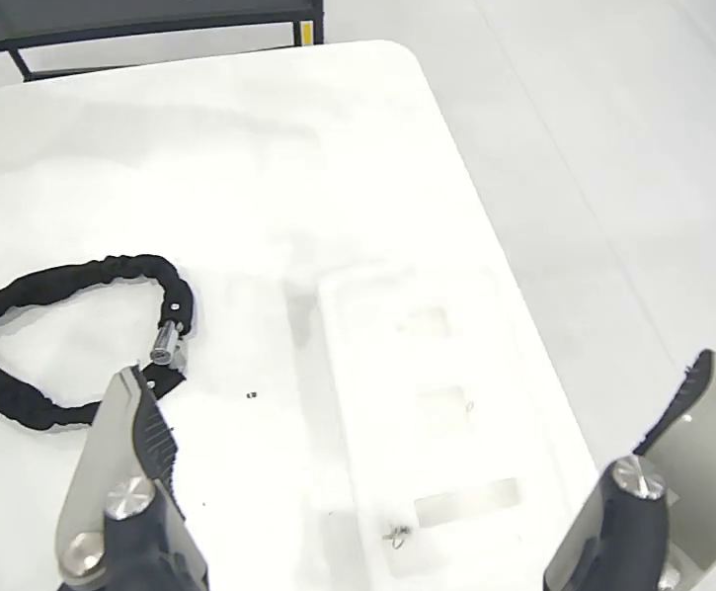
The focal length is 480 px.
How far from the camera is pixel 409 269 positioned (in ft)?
1.619

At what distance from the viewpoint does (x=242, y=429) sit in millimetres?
445

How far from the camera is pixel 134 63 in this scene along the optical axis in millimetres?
1529

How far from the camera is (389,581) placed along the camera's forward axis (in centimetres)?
35.2

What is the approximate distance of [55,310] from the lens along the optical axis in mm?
493

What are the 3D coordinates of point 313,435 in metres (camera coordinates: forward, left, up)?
(0.445, 0.045, -0.133)

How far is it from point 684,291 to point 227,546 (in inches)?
54.46

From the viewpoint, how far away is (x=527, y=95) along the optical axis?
1.642 m

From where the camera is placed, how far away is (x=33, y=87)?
63.0cm

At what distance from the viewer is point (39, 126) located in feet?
1.975

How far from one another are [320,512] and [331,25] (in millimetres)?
1792

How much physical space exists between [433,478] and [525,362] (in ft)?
0.480

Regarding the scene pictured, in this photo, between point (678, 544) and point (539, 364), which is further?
point (539, 364)

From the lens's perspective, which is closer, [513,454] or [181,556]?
[181,556]

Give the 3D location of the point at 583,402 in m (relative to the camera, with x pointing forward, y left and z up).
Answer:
(1.106, -0.552, -0.264)

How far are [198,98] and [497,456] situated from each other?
56.1 cm

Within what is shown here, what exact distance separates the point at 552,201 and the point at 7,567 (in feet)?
4.749

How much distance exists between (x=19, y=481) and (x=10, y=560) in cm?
6.5

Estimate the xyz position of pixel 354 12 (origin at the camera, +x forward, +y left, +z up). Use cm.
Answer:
(181.6, 2.0, 104.0)

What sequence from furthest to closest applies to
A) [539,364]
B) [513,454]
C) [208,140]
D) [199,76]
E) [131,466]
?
[199,76] → [208,140] → [539,364] → [513,454] → [131,466]

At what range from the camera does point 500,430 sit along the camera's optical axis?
1.386 feet

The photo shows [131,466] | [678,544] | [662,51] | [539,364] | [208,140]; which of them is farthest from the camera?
[662,51]
